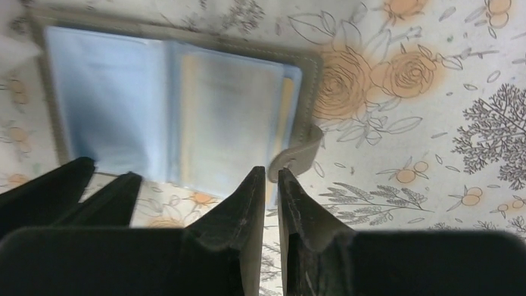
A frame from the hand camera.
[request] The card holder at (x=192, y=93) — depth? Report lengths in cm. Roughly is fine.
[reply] The z-distance from the camera to the card holder at (x=192, y=93) is 19cm.
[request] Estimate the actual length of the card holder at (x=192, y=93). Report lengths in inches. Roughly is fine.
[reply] Judging from the image, the card holder at (x=192, y=93) is about 7in long.
